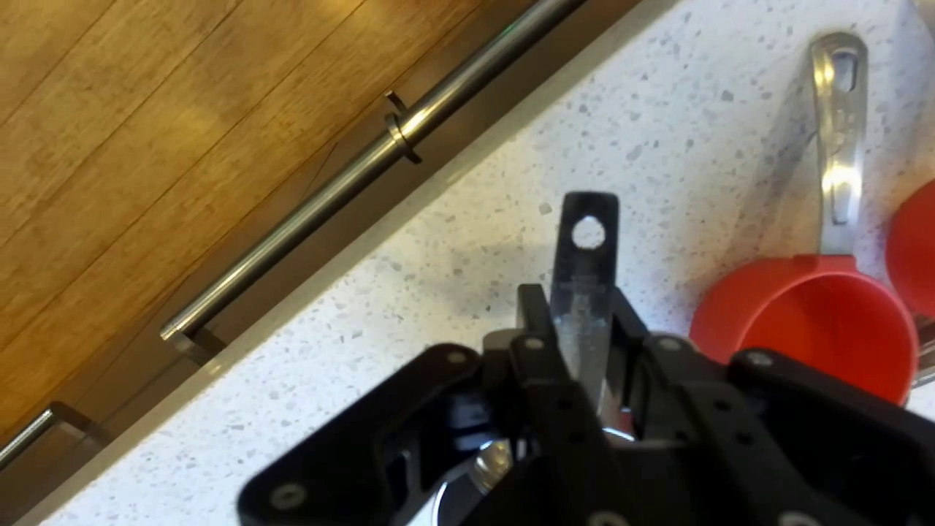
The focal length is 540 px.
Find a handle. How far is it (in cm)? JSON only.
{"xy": [838, 50], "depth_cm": 18.5}
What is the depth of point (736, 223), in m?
0.215
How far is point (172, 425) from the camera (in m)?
0.231
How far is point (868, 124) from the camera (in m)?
0.201
